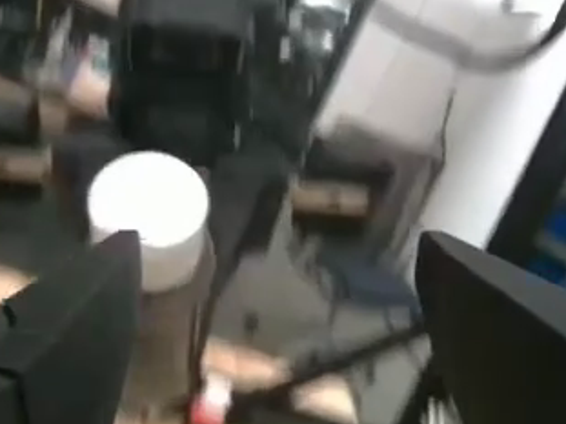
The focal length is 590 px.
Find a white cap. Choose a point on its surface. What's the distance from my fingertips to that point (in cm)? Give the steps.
Where the fingertips would meet: pixel (293, 254), depth: about 11.0 cm
White cap: pixel (148, 190), depth: about 13.3 cm
Forward = object depth - fingertip depth = 13.3 - 11.0 = 2.3 cm
Right of the fingertips: about -3.0 cm
Down from the fingertips: about -1.0 cm
Total distance = sqrt(forward^2 + right^2 + down^2) = sqrt(2.3^2 + (-3.0)^2 + (-1.0)^2) = 3.9 cm
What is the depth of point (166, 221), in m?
0.129
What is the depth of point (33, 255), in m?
2.287
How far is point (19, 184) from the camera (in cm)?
25.3
